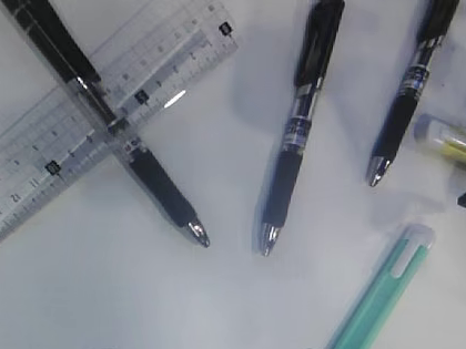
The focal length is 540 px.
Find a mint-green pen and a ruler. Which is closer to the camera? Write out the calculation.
Mint-green pen: at (377, 299), depth ~ 30.0 cm
Ruler: at (80, 127), depth ~ 23.8 cm
Comparison: 23.8 < 30.0
Closer: ruler
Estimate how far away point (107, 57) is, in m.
0.246
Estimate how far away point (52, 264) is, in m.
0.241
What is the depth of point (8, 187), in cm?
23.1
